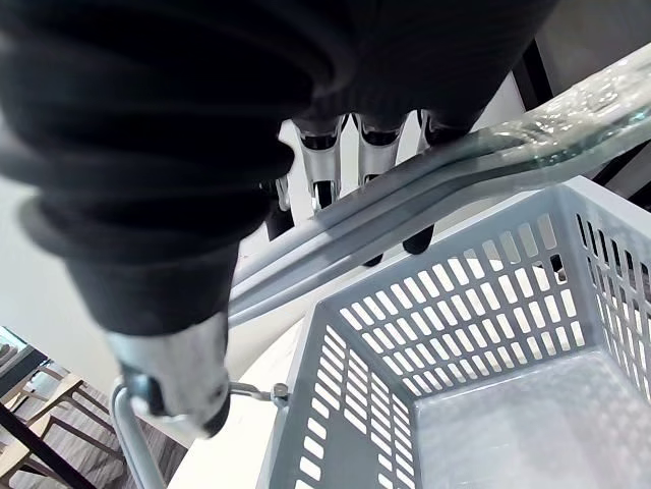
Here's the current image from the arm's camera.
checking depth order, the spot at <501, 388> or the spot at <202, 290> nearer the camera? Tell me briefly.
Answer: Should be the spot at <202, 290>.
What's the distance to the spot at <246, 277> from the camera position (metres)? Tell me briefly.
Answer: 0.123 m.
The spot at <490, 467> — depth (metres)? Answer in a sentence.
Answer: The camera is 0.308 m from the spot at <490, 467>.
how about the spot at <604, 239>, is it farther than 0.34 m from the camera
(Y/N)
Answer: N
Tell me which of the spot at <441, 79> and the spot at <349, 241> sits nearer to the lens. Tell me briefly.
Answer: The spot at <441, 79>, it seems.
